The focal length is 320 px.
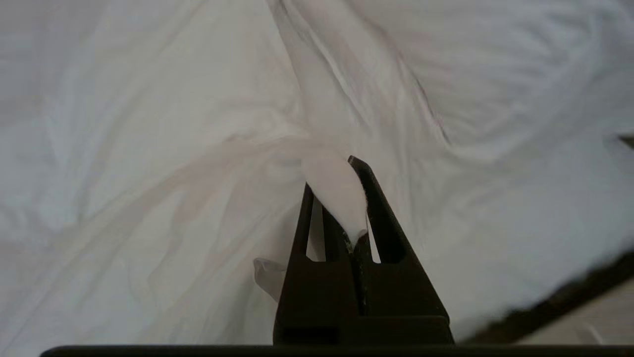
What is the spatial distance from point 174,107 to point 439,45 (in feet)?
1.237

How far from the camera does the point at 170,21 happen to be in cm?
47.9

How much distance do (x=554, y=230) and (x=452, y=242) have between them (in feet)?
0.436

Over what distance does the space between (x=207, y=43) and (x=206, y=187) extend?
21.0 cm

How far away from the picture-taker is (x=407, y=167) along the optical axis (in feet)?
1.543

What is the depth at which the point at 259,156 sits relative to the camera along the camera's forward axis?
0.439m

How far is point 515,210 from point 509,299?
0.383 ft

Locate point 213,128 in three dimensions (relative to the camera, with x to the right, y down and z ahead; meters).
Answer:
(-0.150, -0.074, 0.460)

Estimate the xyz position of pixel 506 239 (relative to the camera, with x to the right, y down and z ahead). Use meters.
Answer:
(0.254, 0.079, 0.428)

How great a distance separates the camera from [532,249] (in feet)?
1.383

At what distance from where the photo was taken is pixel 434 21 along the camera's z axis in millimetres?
432

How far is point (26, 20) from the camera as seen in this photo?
0.516 metres

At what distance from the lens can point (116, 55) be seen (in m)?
0.473

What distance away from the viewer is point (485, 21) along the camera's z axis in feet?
1.348
